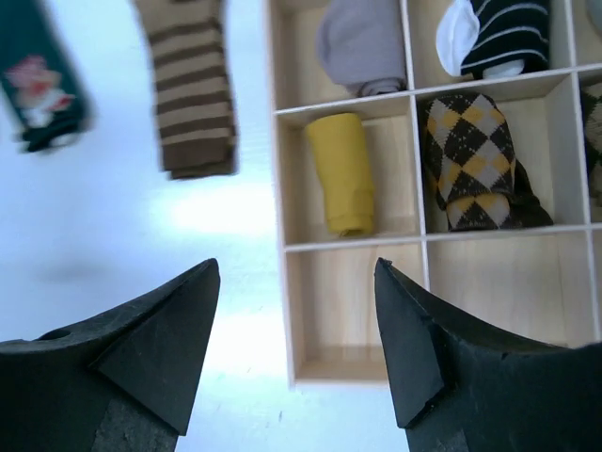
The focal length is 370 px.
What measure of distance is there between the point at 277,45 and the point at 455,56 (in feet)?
0.484

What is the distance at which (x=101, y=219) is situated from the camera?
0.390m

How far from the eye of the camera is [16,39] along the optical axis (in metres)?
0.398

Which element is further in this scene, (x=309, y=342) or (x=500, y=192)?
(x=309, y=342)

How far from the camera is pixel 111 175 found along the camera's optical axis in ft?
1.270

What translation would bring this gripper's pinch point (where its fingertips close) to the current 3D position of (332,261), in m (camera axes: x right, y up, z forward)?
(0.027, -0.015, 0.184)

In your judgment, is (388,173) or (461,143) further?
(388,173)

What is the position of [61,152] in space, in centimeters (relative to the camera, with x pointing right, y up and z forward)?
(-27.1, 7.9, 40.1)

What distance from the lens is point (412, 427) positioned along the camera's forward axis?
9.4 centimetres

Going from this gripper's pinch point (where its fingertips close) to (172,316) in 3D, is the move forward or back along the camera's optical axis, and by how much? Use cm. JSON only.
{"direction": "back", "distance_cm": 4.8}

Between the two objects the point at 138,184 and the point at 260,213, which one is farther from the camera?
the point at 138,184

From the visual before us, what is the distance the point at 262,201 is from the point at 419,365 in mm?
277

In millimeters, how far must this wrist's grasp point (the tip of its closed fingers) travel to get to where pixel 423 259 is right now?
153

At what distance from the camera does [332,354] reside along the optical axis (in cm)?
33.3

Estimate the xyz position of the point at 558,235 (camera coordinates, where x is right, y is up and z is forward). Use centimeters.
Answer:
(19.9, -0.9, 29.2)

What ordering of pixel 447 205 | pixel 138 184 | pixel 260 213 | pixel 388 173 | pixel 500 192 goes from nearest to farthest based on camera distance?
pixel 500 192, pixel 447 205, pixel 388 173, pixel 260 213, pixel 138 184

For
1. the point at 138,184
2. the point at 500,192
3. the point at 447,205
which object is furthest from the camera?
the point at 138,184

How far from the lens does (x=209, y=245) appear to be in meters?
0.362

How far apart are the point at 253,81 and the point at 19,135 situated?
0.917 feet

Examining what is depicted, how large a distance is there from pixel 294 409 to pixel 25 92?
435 mm

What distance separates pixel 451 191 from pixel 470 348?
0.721 feet

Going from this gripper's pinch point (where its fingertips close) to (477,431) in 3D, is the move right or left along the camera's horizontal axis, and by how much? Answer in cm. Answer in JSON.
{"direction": "right", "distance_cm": 3.4}

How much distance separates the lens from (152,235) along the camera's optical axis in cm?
37.6

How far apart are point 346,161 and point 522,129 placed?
0.483 ft

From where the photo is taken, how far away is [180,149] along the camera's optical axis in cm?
35.7

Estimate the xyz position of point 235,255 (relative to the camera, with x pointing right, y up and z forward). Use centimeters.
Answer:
(-7.0, -3.0, 35.6)

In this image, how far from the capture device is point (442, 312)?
0.302 feet
